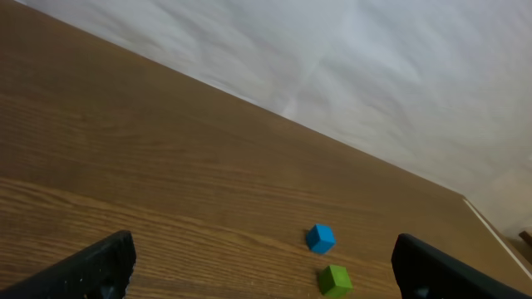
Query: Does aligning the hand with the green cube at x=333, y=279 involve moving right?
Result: yes
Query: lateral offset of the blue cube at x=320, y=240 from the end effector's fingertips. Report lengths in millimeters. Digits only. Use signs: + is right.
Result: 67
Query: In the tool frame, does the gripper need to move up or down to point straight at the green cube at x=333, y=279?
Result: down
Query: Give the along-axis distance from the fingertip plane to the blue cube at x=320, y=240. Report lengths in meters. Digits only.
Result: 0.199
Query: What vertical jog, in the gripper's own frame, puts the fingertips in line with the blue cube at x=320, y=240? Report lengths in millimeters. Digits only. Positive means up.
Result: -192
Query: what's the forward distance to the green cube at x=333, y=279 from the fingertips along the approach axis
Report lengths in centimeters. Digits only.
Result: 14.7
